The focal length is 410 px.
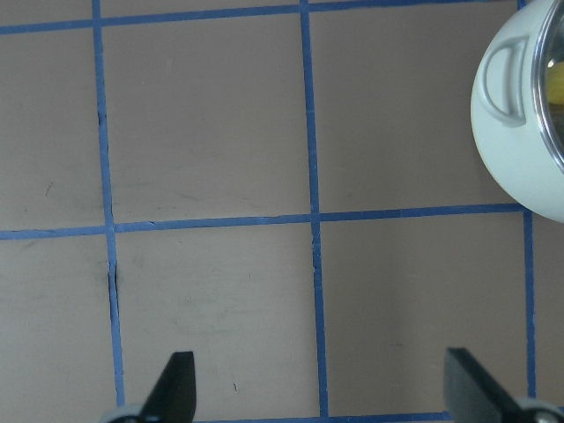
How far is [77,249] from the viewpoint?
1.558ft

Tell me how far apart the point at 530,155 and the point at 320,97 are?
21.9cm

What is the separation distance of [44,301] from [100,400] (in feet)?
0.439

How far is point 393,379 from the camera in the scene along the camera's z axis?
469 mm

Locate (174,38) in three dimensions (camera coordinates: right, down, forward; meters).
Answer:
(-0.126, -0.196, 0.463)

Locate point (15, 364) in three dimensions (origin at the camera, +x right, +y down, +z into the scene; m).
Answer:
(-0.322, 0.183, 0.482)

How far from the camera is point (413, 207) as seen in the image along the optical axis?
1.514 feet

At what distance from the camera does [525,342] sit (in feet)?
1.518

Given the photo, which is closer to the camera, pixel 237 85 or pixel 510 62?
pixel 510 62

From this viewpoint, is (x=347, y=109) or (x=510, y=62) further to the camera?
(x=347, y=109)

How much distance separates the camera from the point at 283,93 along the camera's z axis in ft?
1.514

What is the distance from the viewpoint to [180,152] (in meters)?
0.467

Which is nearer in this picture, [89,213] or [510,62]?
[510,62]

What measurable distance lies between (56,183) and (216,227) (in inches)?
7.60

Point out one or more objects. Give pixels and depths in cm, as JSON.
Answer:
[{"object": "pot", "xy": [511, 131], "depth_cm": 36.0}]

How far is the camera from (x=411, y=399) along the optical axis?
0.469m

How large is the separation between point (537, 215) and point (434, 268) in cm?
12.8

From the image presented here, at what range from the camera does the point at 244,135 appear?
464mm
